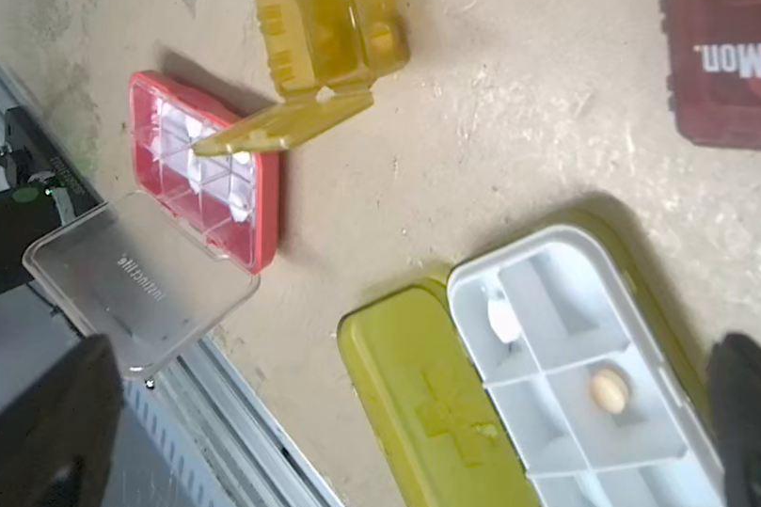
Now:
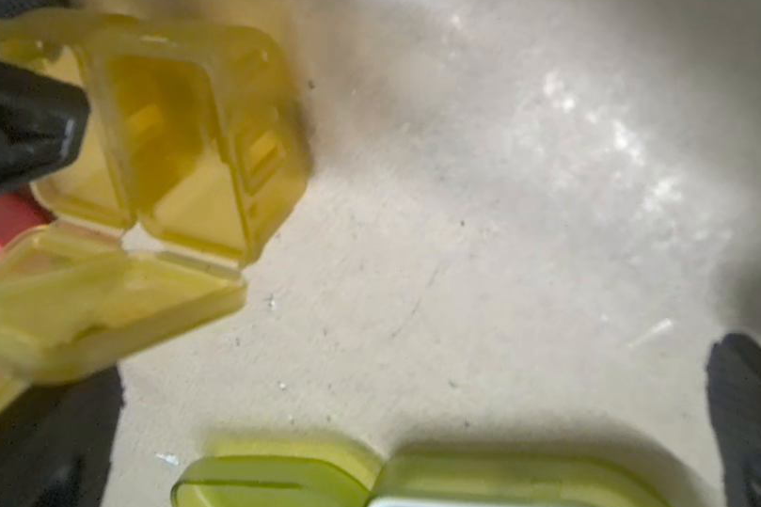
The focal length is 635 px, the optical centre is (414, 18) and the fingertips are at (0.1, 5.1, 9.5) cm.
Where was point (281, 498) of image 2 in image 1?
[400, 301]
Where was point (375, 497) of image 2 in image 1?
[451, 270]
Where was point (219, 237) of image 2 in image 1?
[359, 76]
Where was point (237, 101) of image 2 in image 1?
out of view
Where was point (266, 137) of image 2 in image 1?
[382, 23]
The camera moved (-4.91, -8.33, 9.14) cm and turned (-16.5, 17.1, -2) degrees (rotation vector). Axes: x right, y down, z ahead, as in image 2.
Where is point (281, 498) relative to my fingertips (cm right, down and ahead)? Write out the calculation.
Same point in image 1: (400, 301)
Lens distortion: small
Without the rotation = (400, 301) rotated by (16.5, -17.1, 2) degrees = (205, 106)
Parallax in y = 106 - 498 = -392 px
Pixels from centre = 106 - 18 = 88 px
Depth = (focal length · move down - pixels from centre · move ahead) / parallax = (635 · (-8.33) - 88 · 9.14) / (-392) = (-5289.55 - 804.32) / (-392) = -6093.87 / (-392) = 15.5 cm
Right of the camera ≈ -3.3 cm
Down from the camera ≈ 10.9 cm
Offset = (right, down, depth) - fingertips = (-3.3, 10.9, 15.5) - (0.1, 5.1, 9.5) = (-3.4, 5.8, 6.0) cm
Between the fingers? no
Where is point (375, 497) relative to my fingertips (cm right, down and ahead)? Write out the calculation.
Same point in image 1: (451, 270)
Lens distortion: small
Without the rotation = (451, 270) rotated by (16.5, -17.1, 2) degrees = (256, 76)
Parallax in y = 76 - 497 = -421 px
Pixels from centre = 76 - 18 = 58 px
Depth = (focal length · move down - pixels from centre · move ahead) / parallax = (635 · (-8.33) - 58 · 9.14) / (-421) = (-5289.55 - 530.12) / (-421) = -5819.67 / (-421) = 13.8 cm
Right of the camera ≈ -0.9 cm
Down from the camera ≈ 9.7 cm
Offset = (right, down, depth) - fingertips = (-0.9, 9.7, 13.8) - (0.1, 5.1, 9.5) = (-1.0, 4.6, 4.3) cm
Between the fingers? no
